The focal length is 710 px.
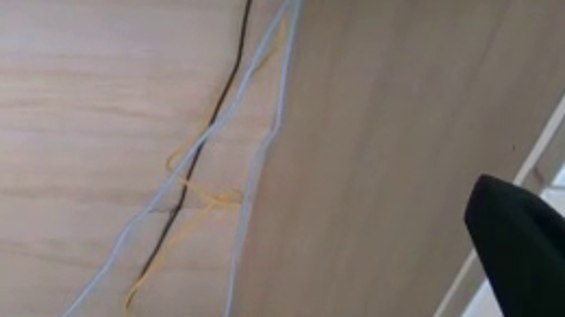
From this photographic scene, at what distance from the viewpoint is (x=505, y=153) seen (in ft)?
1.414

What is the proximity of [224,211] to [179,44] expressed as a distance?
0.302m

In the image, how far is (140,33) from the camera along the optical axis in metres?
0.920

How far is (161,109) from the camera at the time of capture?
997 mm

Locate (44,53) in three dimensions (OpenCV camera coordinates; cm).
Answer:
(-30.1, -13.4, 91.6)

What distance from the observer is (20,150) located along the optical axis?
101.0cm

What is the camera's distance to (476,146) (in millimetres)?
472

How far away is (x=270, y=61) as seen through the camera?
3.109 ft

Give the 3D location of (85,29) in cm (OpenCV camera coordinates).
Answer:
(-24.3, -16.0, 90.4)

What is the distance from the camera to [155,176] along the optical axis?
3.520 ft

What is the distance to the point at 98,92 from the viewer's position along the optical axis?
0.964 metres

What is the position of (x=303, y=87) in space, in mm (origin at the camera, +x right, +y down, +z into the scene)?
(22, -79, 879)

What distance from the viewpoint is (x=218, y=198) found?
1.111 metres
